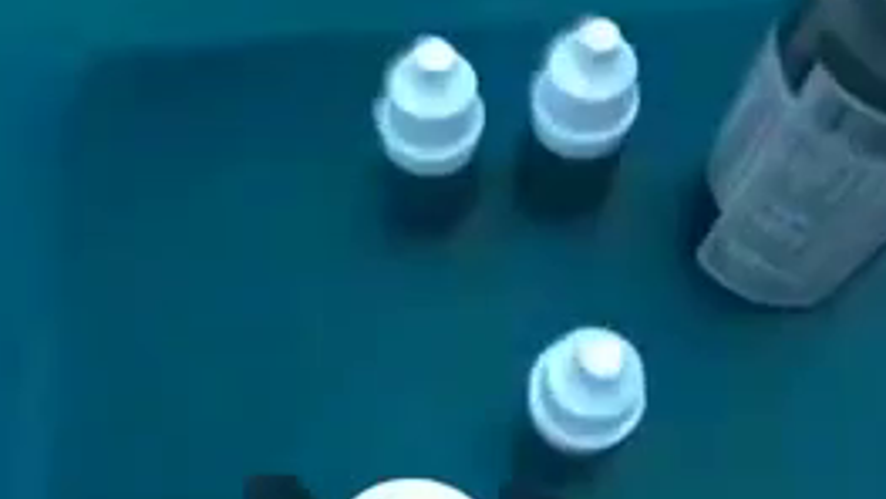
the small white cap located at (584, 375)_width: 1.7 cm
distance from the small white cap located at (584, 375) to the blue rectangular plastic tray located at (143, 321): 9.1 cm
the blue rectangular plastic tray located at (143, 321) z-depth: 21.6 cm
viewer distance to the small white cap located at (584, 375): 16.1 cm
